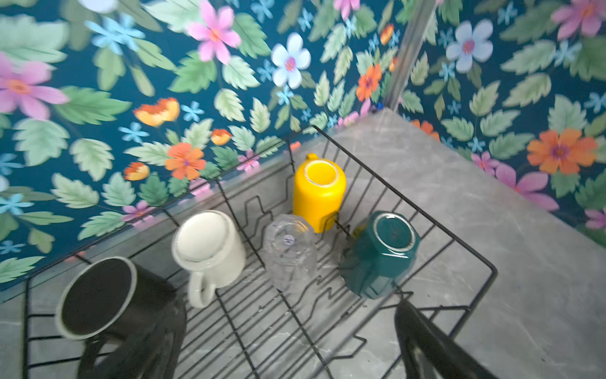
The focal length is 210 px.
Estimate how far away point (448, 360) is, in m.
0.064
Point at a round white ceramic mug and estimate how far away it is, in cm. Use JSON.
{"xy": [209, 251], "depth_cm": 26.7}
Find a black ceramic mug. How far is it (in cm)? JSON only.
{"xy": [114, 300], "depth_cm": 22.7}
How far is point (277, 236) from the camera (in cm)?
27.1
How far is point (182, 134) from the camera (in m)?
0.381
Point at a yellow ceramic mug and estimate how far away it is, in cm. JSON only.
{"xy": [320, 183], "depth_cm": 30.4}
